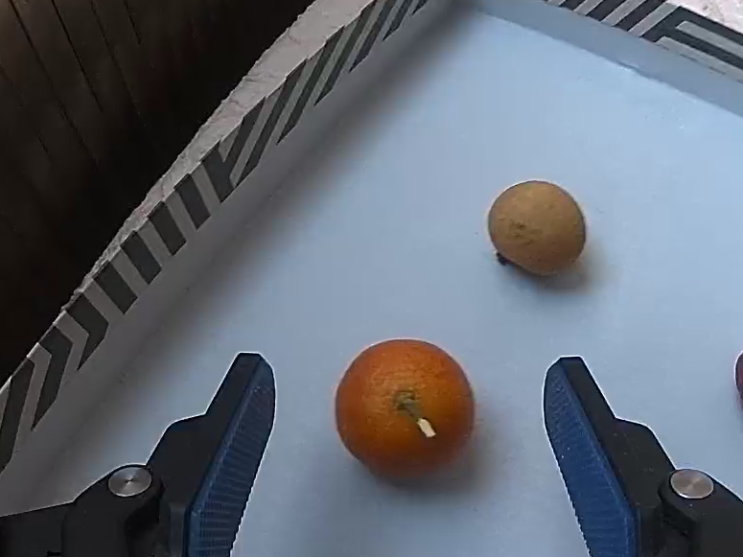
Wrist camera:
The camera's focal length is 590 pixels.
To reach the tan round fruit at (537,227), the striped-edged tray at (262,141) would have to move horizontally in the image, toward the right.
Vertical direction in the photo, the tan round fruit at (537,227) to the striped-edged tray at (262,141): up.
